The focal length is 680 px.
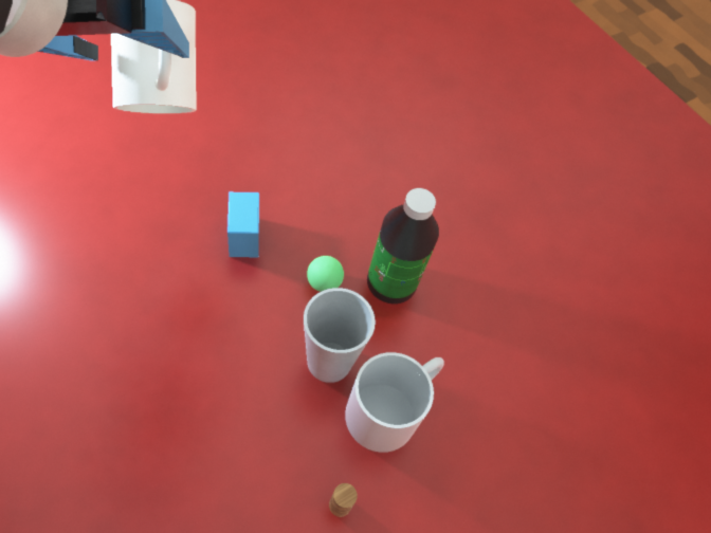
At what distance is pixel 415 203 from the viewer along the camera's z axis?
2.221 ft

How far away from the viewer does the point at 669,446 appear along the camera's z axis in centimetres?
76.2

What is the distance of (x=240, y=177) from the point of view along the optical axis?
2.866 ft

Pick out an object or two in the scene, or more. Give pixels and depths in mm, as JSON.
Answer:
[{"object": "cylinder", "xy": [343, 499], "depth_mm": 641}, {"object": "mug", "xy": [146, 76], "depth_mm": 586}, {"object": "ball", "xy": [325, 273], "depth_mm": 771}]

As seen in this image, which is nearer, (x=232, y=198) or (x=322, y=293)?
(x=322, y=293)

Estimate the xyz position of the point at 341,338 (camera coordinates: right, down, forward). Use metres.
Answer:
(-0.016, 0.081, 0.756)

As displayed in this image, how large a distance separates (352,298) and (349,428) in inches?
5.60

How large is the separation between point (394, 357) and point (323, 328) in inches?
3.70

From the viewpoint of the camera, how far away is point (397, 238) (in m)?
0.70

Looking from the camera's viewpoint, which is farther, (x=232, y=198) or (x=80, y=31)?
(x=232, y=198)

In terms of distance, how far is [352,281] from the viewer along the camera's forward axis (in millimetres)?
816

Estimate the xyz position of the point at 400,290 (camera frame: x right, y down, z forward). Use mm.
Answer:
(51, 27, 778)

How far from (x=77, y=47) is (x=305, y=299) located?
0.37m

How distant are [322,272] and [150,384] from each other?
0.737 feet

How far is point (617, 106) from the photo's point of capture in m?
1.02

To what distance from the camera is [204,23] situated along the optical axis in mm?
1008

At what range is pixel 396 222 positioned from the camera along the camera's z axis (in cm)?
70.1
